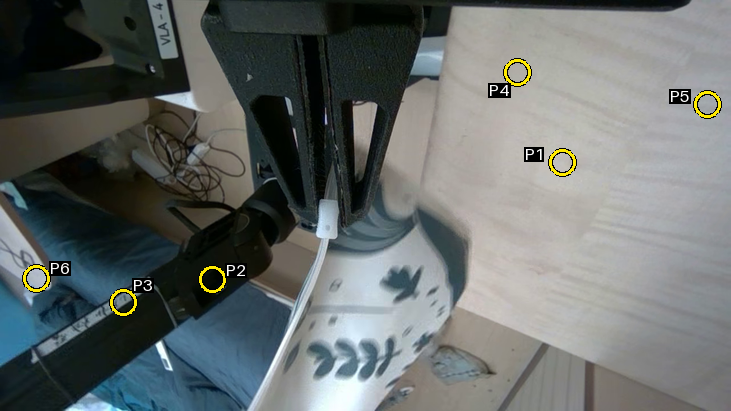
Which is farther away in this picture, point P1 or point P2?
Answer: point P2
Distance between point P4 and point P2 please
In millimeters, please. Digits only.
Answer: 401
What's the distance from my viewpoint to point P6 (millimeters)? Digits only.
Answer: 1168
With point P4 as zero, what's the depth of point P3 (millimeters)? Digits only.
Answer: 163
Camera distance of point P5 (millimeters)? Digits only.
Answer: 194
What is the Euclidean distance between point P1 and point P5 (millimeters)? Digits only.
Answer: 76
